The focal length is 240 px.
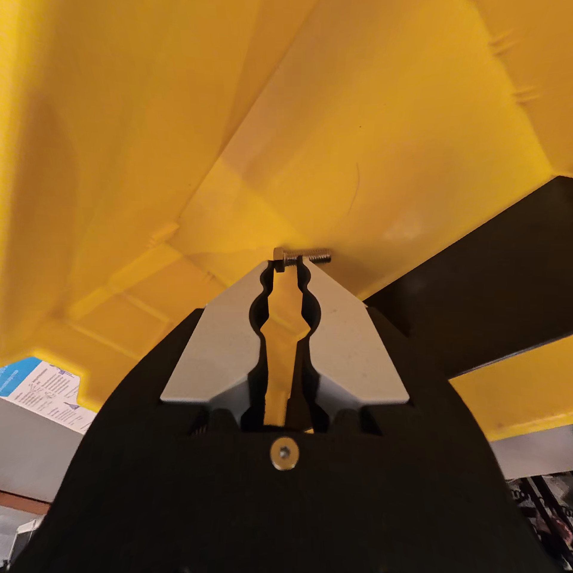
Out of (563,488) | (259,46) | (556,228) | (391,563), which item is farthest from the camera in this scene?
(563,488)

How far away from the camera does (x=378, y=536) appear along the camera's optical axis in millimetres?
39

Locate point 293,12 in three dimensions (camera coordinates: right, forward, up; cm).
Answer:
(0.2, 8.5, 9.7)

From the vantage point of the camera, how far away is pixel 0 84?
3.5 centimetres

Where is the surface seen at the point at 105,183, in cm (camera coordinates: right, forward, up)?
(-5.1, 6.8, 2.9)

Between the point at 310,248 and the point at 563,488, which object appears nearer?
the point at 310,248

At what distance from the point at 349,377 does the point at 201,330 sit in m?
0.051

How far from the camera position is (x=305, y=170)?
0.131 m

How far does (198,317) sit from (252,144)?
0.094m

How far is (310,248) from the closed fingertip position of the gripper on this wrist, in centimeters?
1.9

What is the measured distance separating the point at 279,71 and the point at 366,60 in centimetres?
3.7

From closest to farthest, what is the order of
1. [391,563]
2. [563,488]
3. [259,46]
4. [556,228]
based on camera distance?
[391,563] < [259,46] < [556,228] < [563,488]

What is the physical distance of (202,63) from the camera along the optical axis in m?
0.065

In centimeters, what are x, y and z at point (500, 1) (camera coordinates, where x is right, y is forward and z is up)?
(7.4, 8.3, 9.9)

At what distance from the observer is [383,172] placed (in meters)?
0.127

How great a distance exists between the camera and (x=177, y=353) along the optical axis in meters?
0.076

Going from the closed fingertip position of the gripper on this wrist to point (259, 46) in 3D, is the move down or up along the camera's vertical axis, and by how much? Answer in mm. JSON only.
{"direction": "up", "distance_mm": 67}

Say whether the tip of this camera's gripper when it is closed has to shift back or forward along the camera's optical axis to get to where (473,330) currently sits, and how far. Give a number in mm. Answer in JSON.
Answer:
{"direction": "back", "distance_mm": 46}

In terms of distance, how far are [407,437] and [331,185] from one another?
12.0 centimetres

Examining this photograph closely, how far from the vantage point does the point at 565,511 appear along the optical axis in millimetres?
1623

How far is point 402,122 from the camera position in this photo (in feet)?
0.375

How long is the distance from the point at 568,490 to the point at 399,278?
113.53 inches

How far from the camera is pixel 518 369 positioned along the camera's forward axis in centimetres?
19.0

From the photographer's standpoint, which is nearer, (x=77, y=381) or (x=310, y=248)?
(x=310, y=248)

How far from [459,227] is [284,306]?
124 mm

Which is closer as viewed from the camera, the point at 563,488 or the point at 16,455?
the point at 16,455

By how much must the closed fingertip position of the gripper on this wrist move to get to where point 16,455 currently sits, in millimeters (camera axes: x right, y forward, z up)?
(-649, 426, -421)
